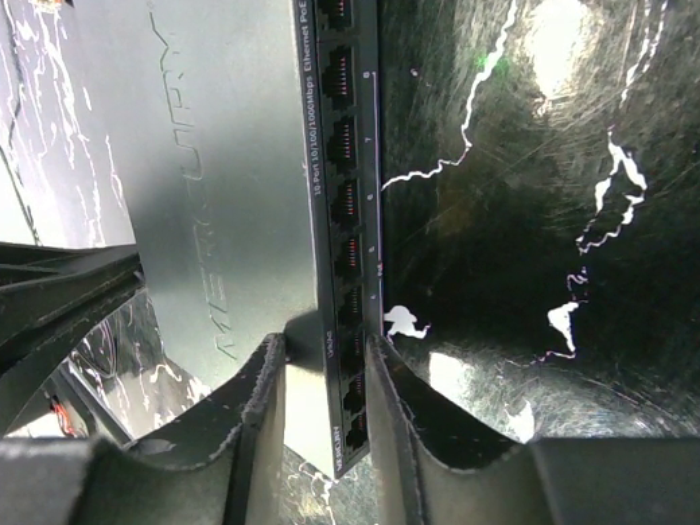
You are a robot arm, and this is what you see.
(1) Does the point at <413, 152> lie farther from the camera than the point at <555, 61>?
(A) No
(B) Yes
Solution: (B)
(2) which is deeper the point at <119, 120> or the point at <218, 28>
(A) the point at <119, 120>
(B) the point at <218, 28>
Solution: (A)
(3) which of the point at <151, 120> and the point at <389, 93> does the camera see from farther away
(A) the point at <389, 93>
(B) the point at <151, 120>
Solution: (B)
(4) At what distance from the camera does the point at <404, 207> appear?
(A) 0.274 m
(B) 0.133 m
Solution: (B)
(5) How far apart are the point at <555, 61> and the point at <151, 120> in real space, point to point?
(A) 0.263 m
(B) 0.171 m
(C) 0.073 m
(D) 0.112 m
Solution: (D)
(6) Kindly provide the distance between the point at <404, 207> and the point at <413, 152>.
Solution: 0.015 m
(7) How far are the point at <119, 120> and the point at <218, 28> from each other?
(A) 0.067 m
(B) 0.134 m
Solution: (A)
